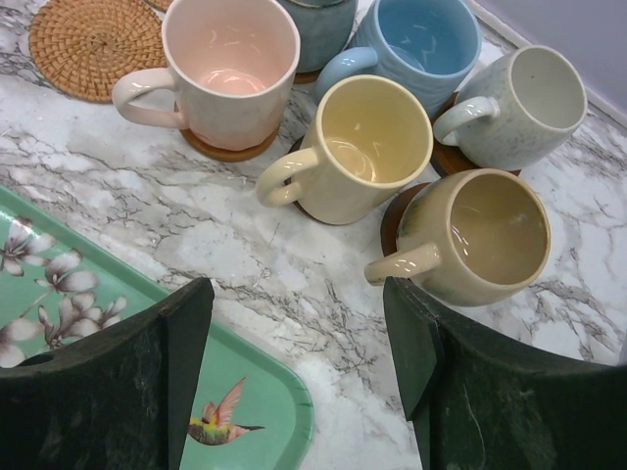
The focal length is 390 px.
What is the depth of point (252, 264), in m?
0.315
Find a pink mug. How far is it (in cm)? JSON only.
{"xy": [231, 49], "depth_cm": 29.4}
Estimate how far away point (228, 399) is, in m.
0.285
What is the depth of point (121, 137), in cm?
31.2
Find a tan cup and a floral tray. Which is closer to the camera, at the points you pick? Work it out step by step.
Tan cup: pixel (473, 242), depth: about 32.9 cm
Floral tray: pixel (66, 289), depth: about 27.5 cm
Compare the depths: 27.5 < 32.9
Closer to the camera: floral tray
